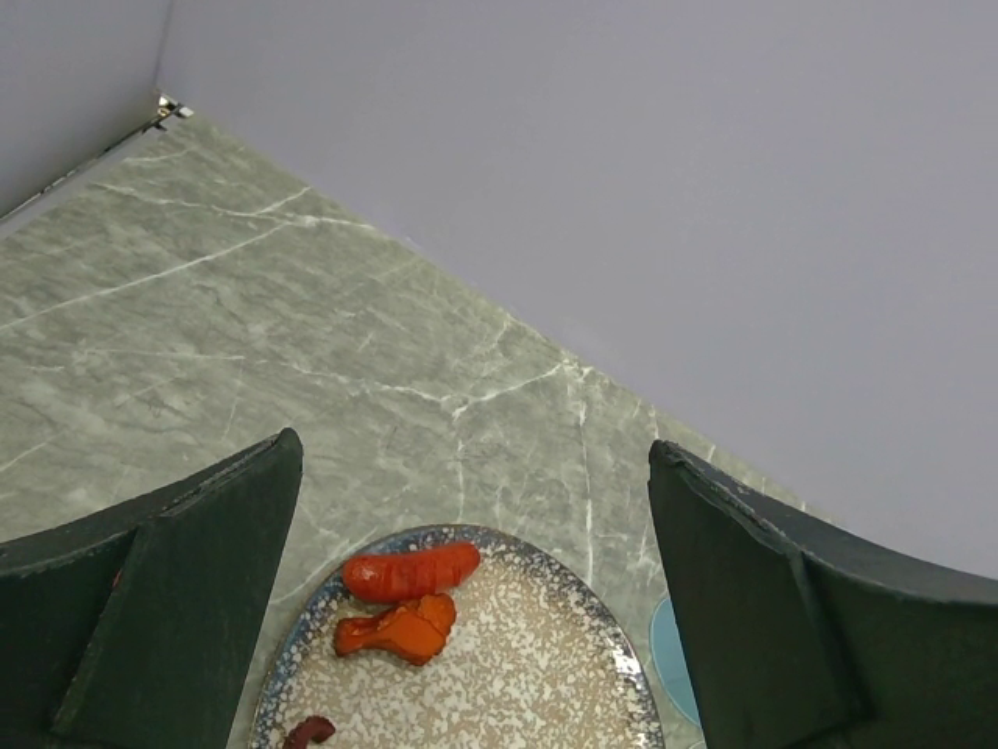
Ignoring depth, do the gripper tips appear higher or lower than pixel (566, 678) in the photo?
higher
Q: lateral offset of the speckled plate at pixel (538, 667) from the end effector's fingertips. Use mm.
34 mm to the right
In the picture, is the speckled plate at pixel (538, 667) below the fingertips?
yes
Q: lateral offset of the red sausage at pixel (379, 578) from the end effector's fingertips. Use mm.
62 mm to the left
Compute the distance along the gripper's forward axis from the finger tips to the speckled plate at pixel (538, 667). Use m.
0.029 m
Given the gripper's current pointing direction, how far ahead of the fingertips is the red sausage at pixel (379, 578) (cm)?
5.3 cm
